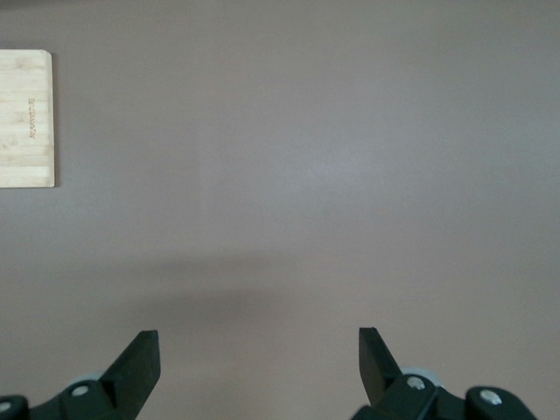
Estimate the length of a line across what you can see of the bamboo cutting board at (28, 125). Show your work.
Actual size ≈ 24.1 cm
Edge pixels: (28, 49), (28, 187)
Size in pixels = 187 - 49 = 138 px
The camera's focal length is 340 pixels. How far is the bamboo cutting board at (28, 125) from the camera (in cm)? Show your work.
Depth = focal length · actual size / size in pixels = 340 · 24.1 / 138 = 59.4 cm
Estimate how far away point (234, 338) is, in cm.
61.5
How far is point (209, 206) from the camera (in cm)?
60.8
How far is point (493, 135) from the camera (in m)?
0.610
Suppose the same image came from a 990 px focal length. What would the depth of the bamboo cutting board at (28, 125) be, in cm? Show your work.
Depth = focal length · actual size / size in pixels = 990 · 24.1 / 138 = 172.9 cm
